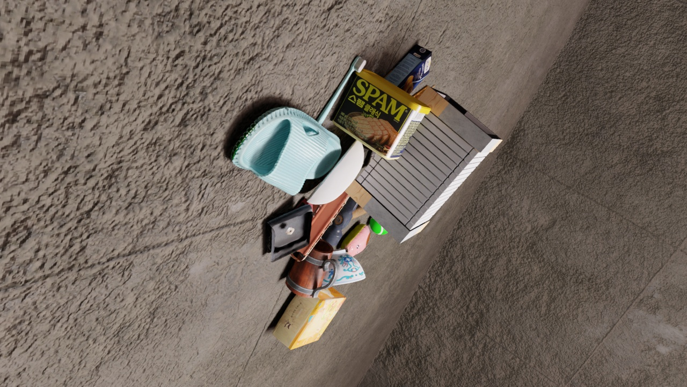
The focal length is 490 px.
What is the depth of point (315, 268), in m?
1.030
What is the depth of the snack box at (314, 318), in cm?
126.7
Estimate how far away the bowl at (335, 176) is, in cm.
90.8
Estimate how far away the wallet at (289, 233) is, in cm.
92.0
